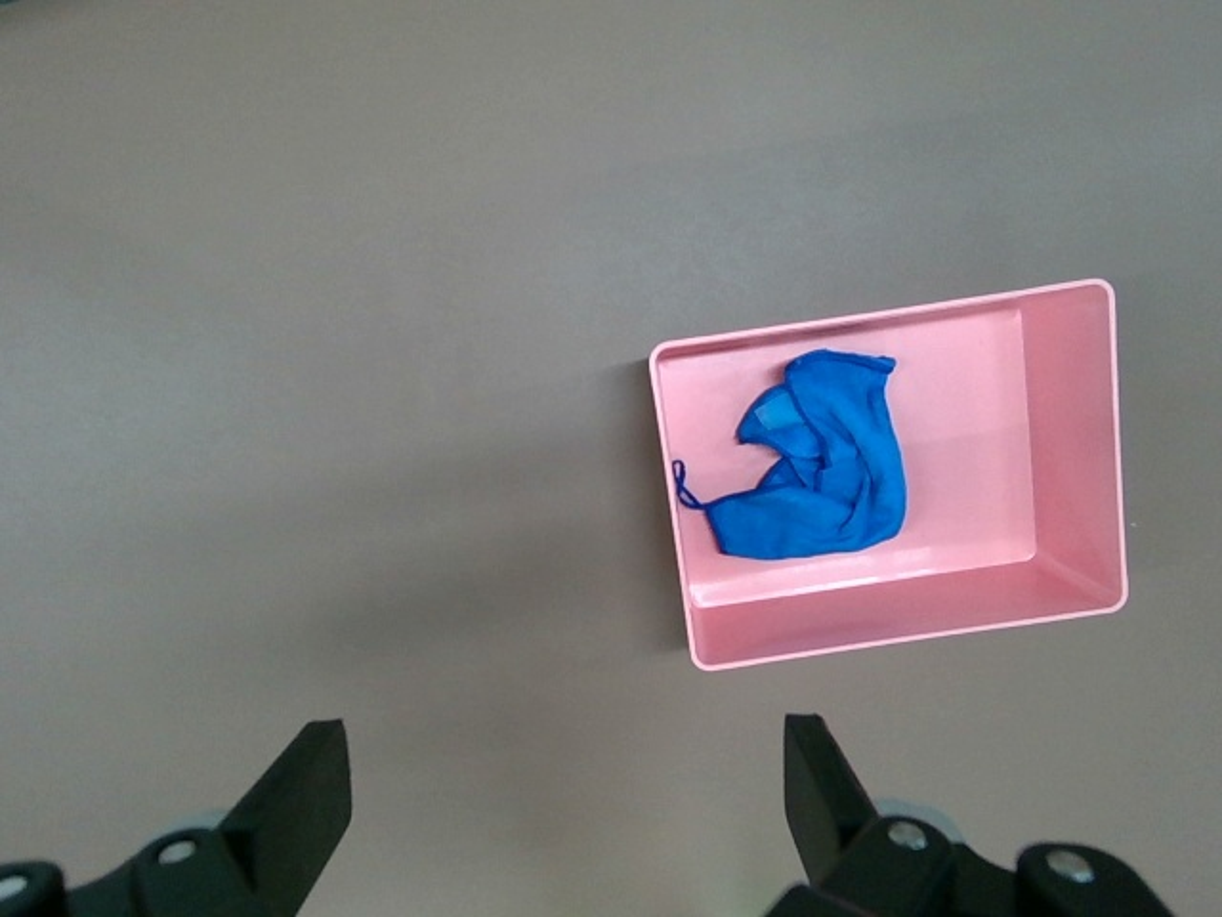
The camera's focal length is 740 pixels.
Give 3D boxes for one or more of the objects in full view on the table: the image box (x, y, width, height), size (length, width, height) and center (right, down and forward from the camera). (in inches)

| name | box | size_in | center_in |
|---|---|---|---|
| pink plastic bin | [651, 281, 476, 390] | [13.1, 9.8, 3.2] | [8.3, 0.4, 22.9] |

